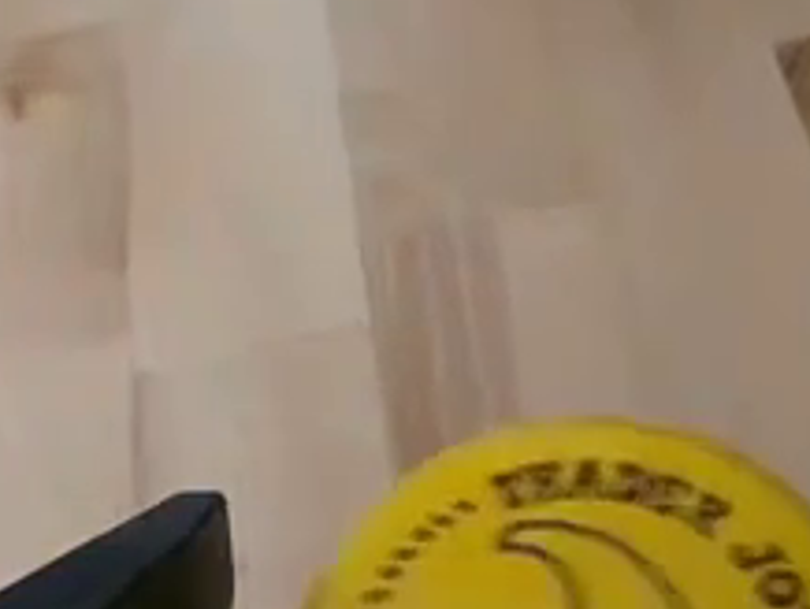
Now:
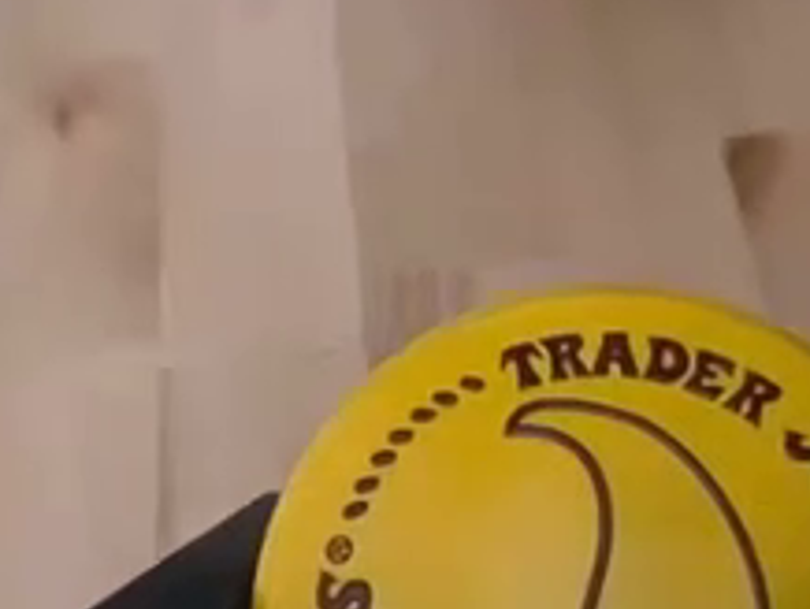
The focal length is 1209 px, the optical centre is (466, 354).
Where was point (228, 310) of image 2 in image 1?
[210, 293]
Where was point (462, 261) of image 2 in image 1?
[478, 212]
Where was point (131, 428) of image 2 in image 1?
[104, 439]
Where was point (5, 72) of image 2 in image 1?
out of view
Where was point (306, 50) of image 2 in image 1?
out of view
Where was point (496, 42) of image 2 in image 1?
out of view
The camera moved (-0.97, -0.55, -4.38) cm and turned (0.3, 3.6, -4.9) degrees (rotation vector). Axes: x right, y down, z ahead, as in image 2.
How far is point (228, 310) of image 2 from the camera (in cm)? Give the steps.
Same point in image 1: (210, 293)
Lens distortion: small
Without the rotation = (210, 293) rotated by (-0.3, -3.6, 4.9) degrees = (136, 273)
Disparity in x = 136 - 228 = -92 px
Pixels from centre = 136 - 466 = -330 px
Depth = (focal length · move right - pixels from centre · move ahead) / disparity = (1209 · (-0.97) - (-330) · (-4.38)) / (-92) = (-1172.73 - 1445.4) / (-92) = -2618.13 / (-92) = 28.5 cm
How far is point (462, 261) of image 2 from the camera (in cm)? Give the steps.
Same point in image 1: (478, 212)
Lens distortion: small
Without the rotation = (478, 212) rotated by (-0.3, -3.6, 4.9) degrees = (414, 217)
Disparity in x = 414 - 462 = -48 px
Pixels from centre = 414 - 466 = -52 px
Depth = (focal length · move right - pixels from centre · move ahead) / disparity = (1209 · (-0.97) - (-52) · (-4.38)) / (-48) = (-1172.73 - 227.76) / (-48) = -1400.49 / (-48) = 29.2 cm
